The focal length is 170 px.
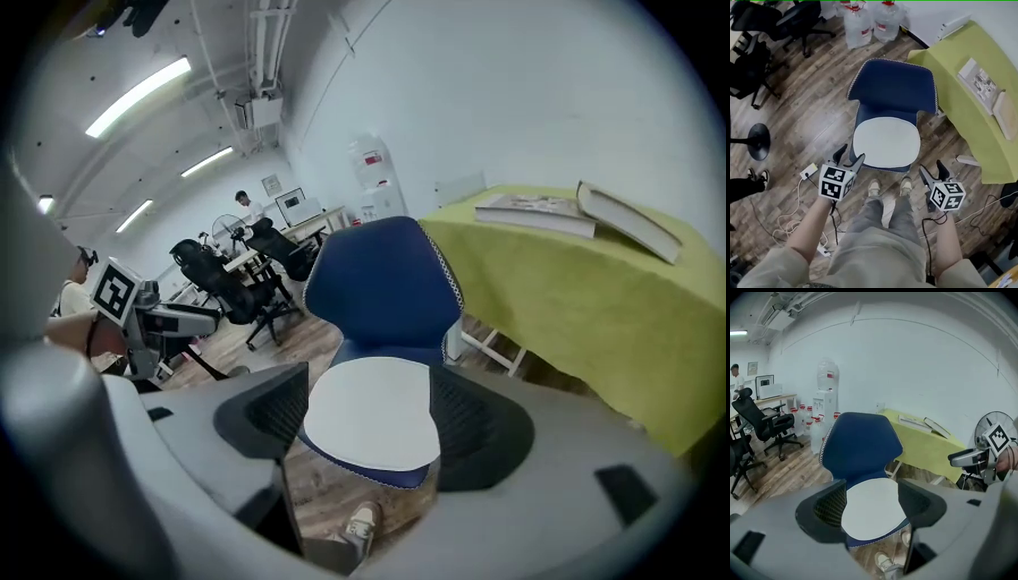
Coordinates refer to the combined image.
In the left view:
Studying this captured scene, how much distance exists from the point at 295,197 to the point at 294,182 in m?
2.999

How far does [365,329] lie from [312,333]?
1.114 m

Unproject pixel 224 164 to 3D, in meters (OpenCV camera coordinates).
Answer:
(-4.050, -3.513, 3.500)

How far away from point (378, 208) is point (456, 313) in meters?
1.274

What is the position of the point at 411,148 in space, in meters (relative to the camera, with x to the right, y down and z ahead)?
(0.350, -0.995, 1.025)

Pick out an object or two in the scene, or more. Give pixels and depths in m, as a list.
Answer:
- flat white cushion (373, 430): 0.354 m
- blue chair (380, 290): 0.459 m

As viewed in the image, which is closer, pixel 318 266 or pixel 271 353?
pixel 318 266

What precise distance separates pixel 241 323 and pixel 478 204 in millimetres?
1843

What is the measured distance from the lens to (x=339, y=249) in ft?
1.604

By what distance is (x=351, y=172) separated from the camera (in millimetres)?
1896

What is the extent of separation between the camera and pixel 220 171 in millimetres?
3530

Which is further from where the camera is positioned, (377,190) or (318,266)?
(377,190)

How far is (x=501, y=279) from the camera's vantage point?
14.33 inches

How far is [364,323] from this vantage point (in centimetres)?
54.3

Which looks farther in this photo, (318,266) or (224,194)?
(224,194)

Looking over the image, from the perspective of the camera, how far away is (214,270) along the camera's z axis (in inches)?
42.15

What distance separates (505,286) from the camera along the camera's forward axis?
362mm

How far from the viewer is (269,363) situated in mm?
1357
